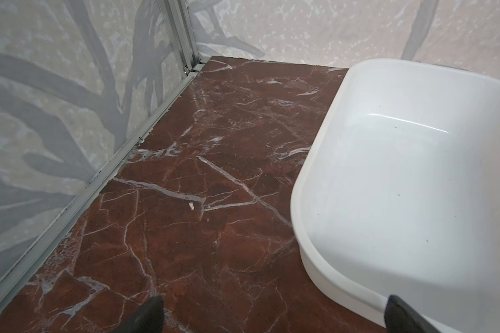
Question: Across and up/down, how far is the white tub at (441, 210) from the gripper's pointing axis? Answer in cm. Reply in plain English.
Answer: The in-plane displacement from the gripper axis to the white tub at (441, 210) amounts to 15.3 centimetres to the right and 2.3 centimetres down.

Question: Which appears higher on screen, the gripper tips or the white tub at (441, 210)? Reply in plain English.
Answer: The white tub at (441, 210) is higher in the image.

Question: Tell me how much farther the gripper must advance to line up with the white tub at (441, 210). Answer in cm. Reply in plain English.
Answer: Measured along the approach axis, the fingertips are short of the white tub at (441, 210) by 10.6 centimetres.

